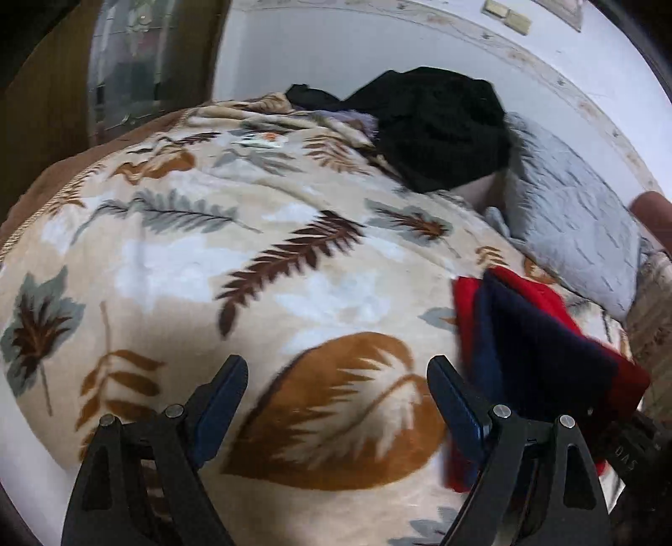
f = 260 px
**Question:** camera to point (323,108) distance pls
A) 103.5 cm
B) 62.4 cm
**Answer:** B

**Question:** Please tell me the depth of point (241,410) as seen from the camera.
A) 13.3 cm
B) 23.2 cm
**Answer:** A

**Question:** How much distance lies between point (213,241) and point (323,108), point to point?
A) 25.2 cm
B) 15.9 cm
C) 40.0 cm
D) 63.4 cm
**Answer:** D

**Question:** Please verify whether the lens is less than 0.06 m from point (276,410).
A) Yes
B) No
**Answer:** B

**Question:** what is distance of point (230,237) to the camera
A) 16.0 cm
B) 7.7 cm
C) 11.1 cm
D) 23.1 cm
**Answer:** D

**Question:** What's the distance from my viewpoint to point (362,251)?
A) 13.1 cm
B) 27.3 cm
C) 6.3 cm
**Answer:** B

